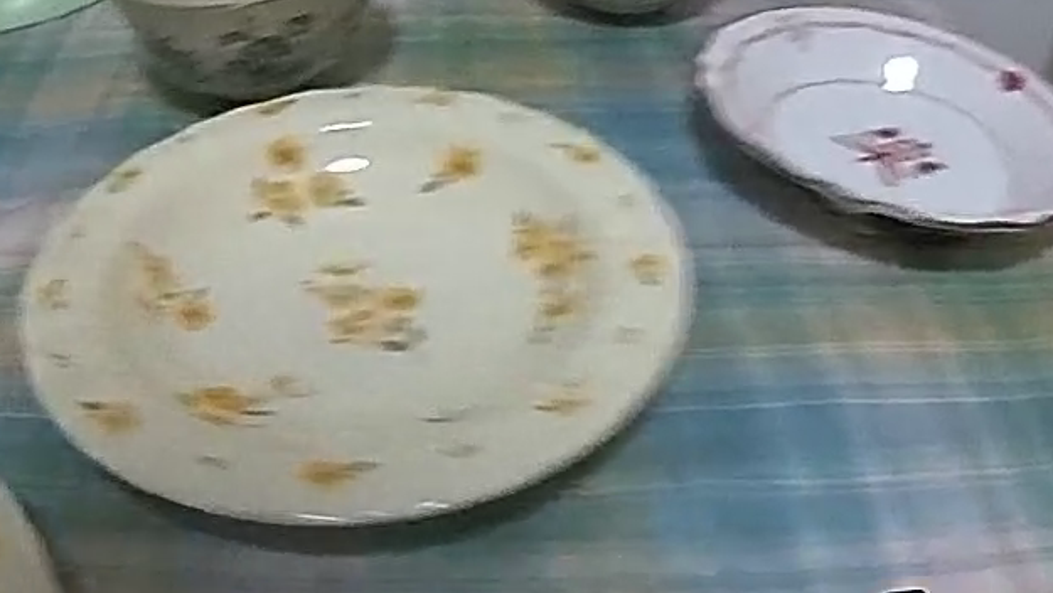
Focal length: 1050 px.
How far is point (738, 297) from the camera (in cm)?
35.1
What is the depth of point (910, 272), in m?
0.357
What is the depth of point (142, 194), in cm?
35.9
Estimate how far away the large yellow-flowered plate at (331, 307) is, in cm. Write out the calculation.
True size ≈ 20.3 cm
Opposite edges: (20, 332), (689, 281)
Apparent size = √((689 - 20)² + (332 - 281)²) = 671 px
Depth = focal length × true size / apparent size = 1050 × 20.3 / 671 = 31.8 cm
